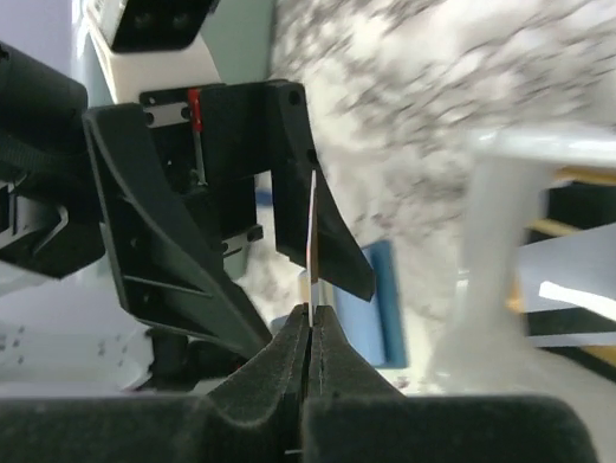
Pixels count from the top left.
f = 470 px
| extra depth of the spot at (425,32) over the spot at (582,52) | 10.8 centimetres |
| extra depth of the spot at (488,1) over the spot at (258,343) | 9.6 centimetres |
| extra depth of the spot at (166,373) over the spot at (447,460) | 57.7 centimetres |
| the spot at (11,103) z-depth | 24.0 centimetres |
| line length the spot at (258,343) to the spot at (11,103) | 17.4 centimetres |
